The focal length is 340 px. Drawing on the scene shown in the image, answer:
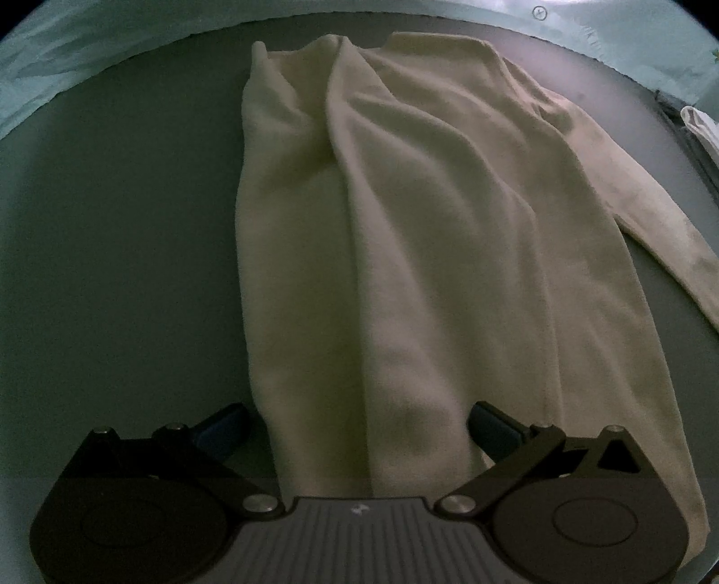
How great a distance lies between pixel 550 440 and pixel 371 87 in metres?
0.23

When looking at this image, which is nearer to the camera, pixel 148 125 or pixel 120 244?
pixel 120 244

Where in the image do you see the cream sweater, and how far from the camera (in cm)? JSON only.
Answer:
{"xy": [405, 252], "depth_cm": 15.6}

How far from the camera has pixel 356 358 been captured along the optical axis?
5.79 inches

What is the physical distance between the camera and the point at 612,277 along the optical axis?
0.623 feet

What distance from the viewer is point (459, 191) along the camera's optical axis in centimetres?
16.5

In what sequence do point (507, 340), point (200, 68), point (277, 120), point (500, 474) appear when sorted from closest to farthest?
point (500, 474) → point (507, 340) → point (277, 120) → point (200, 68)

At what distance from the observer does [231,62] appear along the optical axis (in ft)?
0.78

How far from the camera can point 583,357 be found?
0.17m

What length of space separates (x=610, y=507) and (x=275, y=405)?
12.4 centimetres

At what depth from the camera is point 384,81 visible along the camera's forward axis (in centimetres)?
22.1

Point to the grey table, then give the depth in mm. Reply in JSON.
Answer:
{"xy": [112, 270], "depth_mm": 166}

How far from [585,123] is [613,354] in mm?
253

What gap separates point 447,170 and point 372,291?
0.09 m

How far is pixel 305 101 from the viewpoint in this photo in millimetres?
197

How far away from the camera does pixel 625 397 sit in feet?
0.54

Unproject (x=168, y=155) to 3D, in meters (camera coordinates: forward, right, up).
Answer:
(0.195, -0.148, 0.125)

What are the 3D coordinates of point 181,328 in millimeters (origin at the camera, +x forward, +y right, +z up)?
(159, -98, -3)

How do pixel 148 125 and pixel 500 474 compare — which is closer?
pixel 500 474
